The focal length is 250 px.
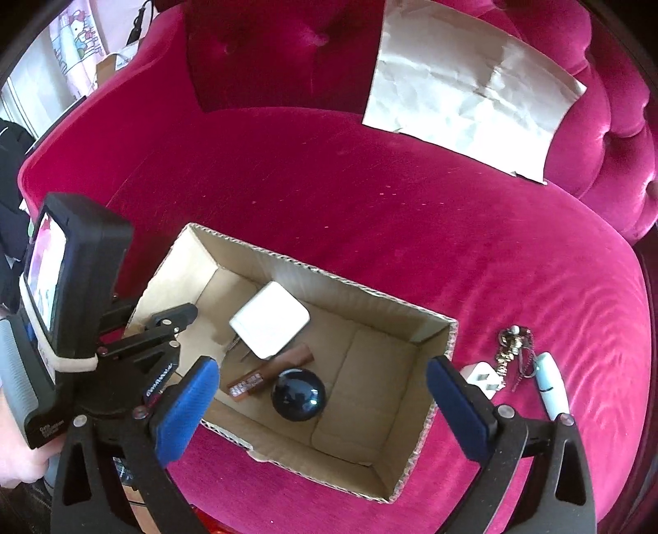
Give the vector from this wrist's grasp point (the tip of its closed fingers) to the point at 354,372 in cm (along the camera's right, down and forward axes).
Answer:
(2.2, 3.2, 5.9)

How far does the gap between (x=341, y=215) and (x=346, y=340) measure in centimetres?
12.6

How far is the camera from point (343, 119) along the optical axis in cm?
32.8

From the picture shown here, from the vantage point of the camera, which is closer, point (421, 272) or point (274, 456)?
point (274, 456)

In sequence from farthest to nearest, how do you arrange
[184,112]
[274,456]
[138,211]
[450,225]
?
1. [184,112]
2. [138,211]
3. [450,225]
4. [274,456]

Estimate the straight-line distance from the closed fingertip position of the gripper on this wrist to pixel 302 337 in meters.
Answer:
0.08

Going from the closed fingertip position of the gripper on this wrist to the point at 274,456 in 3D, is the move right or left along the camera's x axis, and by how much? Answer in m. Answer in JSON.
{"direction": "left", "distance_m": 0.029}

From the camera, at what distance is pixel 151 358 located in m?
0.12

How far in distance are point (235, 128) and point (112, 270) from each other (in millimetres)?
364

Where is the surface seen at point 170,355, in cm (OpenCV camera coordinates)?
(-9.7, 4.5, 13.4)

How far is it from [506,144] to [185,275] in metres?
0.45

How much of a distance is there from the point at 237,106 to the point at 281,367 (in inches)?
19.59

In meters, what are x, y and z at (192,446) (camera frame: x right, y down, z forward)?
(-0.119, 0.146, 0.172)

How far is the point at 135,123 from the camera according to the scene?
0.30 metres

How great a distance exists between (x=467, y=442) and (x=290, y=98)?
503 mm

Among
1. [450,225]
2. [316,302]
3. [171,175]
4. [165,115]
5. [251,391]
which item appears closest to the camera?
[251,391]

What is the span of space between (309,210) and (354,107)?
0.24 m

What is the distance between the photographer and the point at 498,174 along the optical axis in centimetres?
27.3

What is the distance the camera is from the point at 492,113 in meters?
0.25

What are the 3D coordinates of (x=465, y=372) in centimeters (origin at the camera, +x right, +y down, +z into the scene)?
(11.3, 7.1, 17.4)

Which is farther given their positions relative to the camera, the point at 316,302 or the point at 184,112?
the point at 184,112

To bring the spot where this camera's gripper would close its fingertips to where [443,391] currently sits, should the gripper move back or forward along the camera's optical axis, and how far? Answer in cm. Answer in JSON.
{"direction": "back", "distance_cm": 4.0}

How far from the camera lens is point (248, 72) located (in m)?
0.33

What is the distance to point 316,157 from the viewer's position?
0.29 meters

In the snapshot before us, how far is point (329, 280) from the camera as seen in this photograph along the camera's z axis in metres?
0.16

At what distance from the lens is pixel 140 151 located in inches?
13.22

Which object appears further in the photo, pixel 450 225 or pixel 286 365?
pixel 450 225
